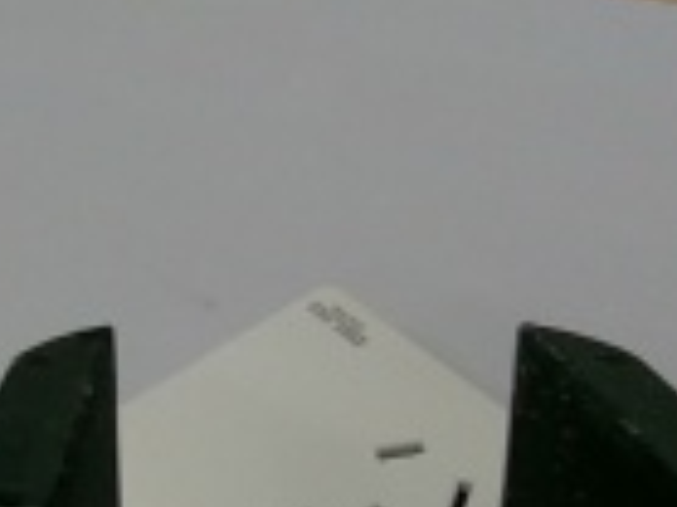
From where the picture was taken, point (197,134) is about 30 cm away.
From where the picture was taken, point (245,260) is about 25 cm away.
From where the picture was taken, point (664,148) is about 28 cm away.
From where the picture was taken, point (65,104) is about 32 cm away.
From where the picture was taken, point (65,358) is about 10 cm away.
